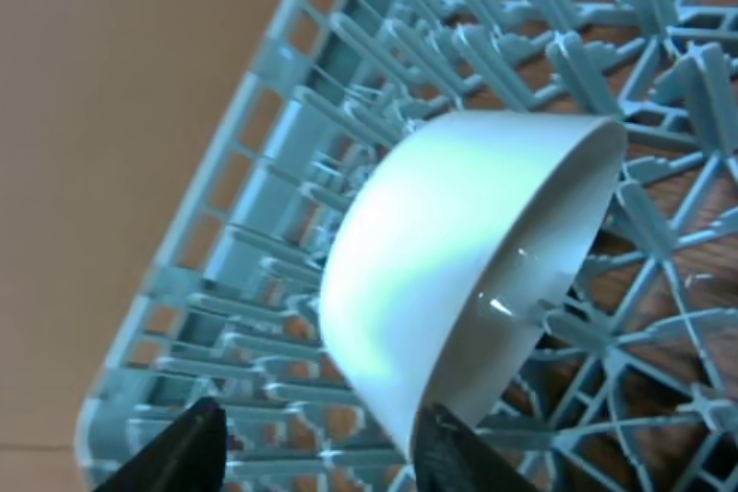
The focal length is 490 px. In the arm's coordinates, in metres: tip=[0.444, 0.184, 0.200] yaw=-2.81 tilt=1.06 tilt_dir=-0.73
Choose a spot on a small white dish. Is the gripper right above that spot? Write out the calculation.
Small white dish: at (474, 218)
Spot straight below the gripper: (576, 446)
Error right in the picture ~ 0.028 m (as if seen from straight overhead; perspective puts the point's pixel left of the landing spot)
Error up in the picture ~ 0.045 m
Picture right, in the arm's axes = (cos(yaw), sin(yaw)) = (cos(-2.81), sin(-2.81)) = (-0.946, -0.326)
Picture up, in the arm's axes = (-sin(yaw), cos(yaw)) = (0.326, -0.946)
Move = error right * picture right + error up * picture up = 0.028 * (-0.946, -0.326) + 0.045 * (0.326, -0.946) = (-0.012, -0.052) m
Goal = tip + move = (0.444, 0.184) + (-0.012, -0.052) = (0.432, 0.132) m
Distance to move = sqrt((-0.012)**2 + (-0.052)**2) = 0.053 m
Lined up (within 0.02 m)? 0.053 >= 0.02, so no
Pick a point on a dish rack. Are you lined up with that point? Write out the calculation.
Dish rack: at (377, 57)
Spot straight below the gripper: (576, 446)
Error right in the picture ~ -0.074 m
Error up in the picture ~ 0.258 m
Picture right, in the arm's axes = (cos(yaw), sin(yaw)) = (cos(-2.81), sin(-2.81)) = (-0.946, -0.326)
Picture up, in the arm's axes = (-sin(yaw), cos(yaw)) = (0.326, -0.946)
Move = error right * picture right + error up * picture up = -0.074 * (-0.946, -0.326) + 0.258 * (0.326, -0.946) = (0.154, -0.220) m
Goal = tip + move = (0.444, 0.184) + (0.154, -0.220) = (0.598, -0.036) m
Distance to move = sqrt(0.154**2 + (-0.220)**2) = 0.269 m
Lined up (within 0.02 m)? 0.269 >= 0.02, so no
